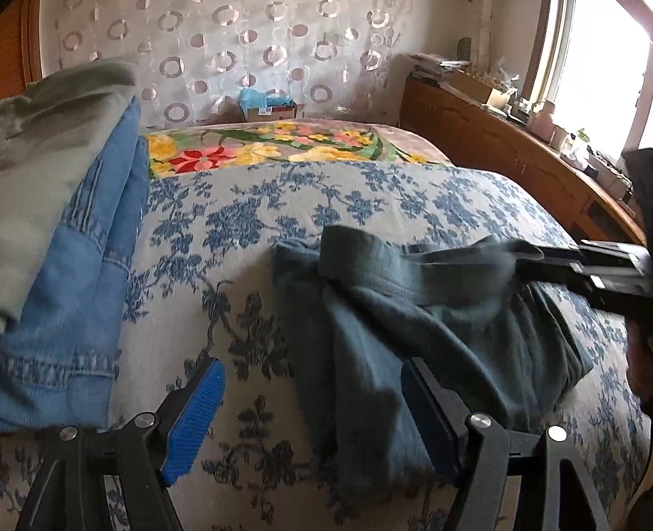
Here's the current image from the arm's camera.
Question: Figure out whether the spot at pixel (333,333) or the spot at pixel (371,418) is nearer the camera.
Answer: spot at pixel (371,418)

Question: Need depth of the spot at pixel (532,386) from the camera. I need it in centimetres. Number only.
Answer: 13.3

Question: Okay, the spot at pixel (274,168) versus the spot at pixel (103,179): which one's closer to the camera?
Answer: spot at pixel (103,179)

